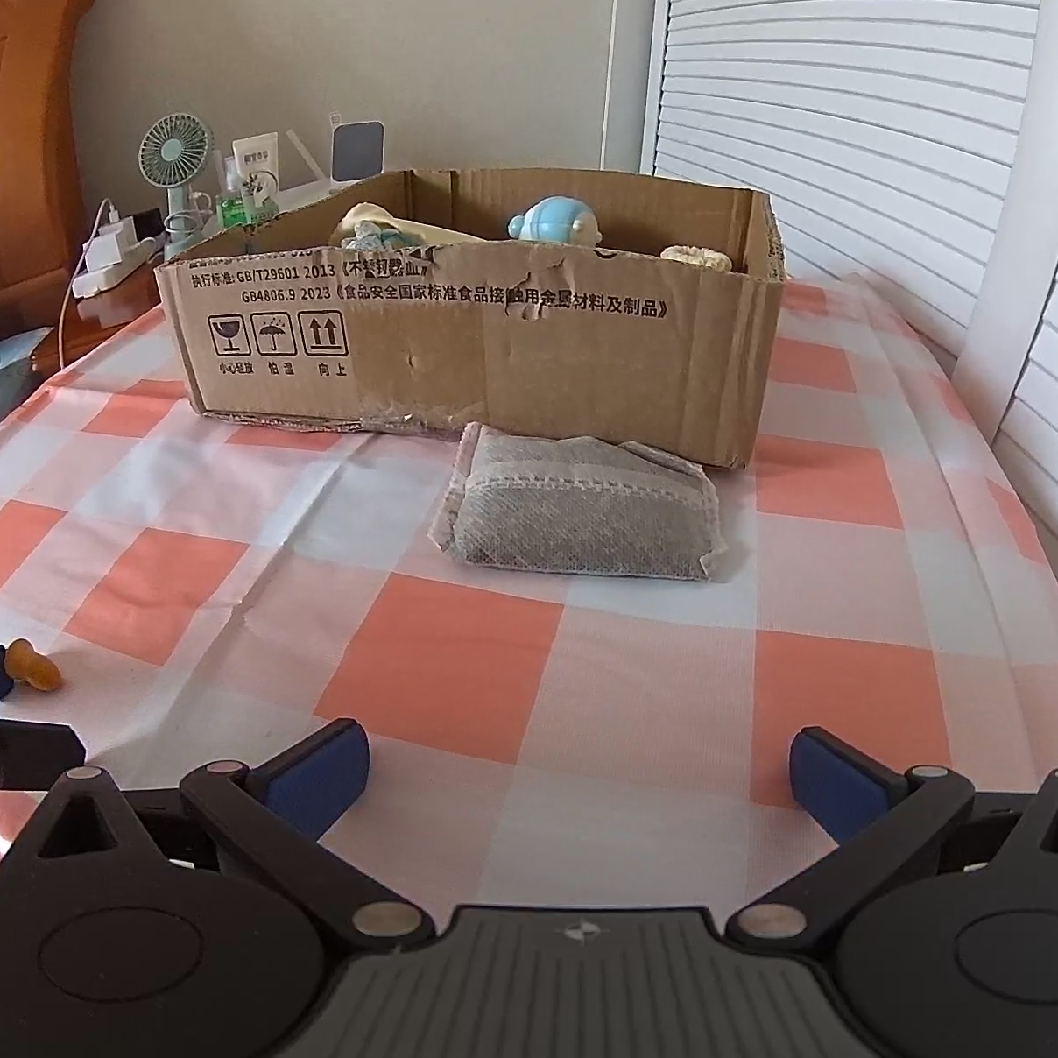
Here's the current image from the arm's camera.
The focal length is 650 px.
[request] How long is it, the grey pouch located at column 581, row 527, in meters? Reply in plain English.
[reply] In the real world, the longest dimension of the grey pouch located at column 581, row 527 is about 0.089m.
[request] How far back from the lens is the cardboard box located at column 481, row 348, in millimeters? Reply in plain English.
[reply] The cardboard box located at column 481, row 348 sits 212mm from the camera.
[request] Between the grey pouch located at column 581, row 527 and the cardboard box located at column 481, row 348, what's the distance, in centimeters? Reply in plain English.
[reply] In the real scene, the grey pouch located at column 581, row 527 and the cardboard box located at column 481, row 348 are separated by 7.5cm, point to point.
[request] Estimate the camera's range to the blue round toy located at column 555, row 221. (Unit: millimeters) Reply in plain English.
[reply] The z-distance from the camera to the blue round toy located at column 555, row 221 is 339mm.
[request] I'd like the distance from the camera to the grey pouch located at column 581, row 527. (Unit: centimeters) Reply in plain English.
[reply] The z-distance from the camera to the grey pouch located at column 581, row 527 is 19.2cm.
